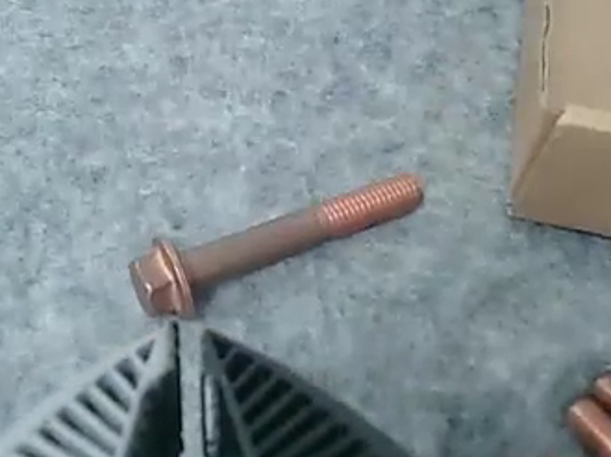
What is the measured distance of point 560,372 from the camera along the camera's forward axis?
0.190 meters

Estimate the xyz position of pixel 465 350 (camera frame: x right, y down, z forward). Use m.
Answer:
(0.036, 0.027, 0.191)

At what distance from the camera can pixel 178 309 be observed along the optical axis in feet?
0.595

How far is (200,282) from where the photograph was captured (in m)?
0.185

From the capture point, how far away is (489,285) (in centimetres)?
19.8

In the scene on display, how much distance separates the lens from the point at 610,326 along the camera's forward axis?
19.6 cm

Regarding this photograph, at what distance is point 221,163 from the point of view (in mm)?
208

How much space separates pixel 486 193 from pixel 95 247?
3.78 inches

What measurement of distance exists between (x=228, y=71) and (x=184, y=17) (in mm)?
22

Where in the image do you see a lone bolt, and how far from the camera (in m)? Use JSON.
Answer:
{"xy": [278, 237], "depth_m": 0.191}

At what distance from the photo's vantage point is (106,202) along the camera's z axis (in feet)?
0.659

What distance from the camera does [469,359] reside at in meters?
0.190

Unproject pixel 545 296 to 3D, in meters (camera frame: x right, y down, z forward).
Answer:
(0.055, 0.016, 0.198)
